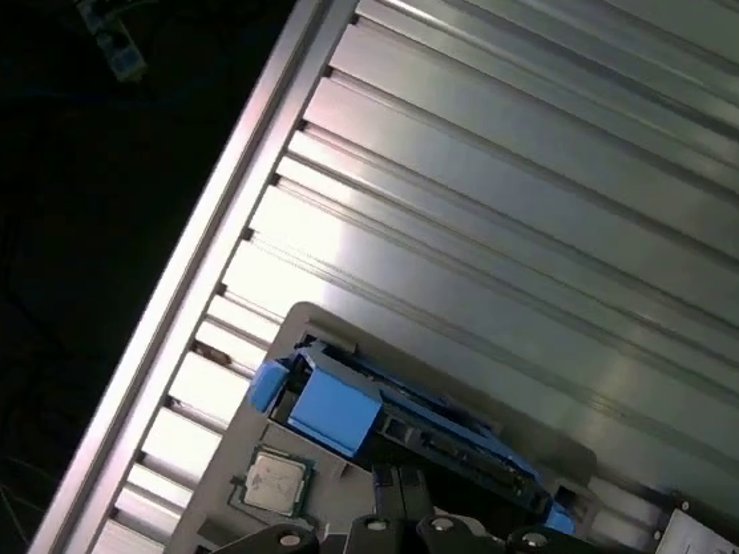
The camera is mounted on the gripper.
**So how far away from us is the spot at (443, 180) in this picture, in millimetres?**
approx. 343 mm

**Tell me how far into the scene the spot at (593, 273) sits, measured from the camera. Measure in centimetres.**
approx. 34.1 cm

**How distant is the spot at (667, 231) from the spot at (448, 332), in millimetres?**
approx. 158 mm

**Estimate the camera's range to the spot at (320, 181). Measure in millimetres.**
approx. 343 mm

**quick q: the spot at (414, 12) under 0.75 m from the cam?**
yes

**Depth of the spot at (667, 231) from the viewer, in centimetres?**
approx. 34.3 cm

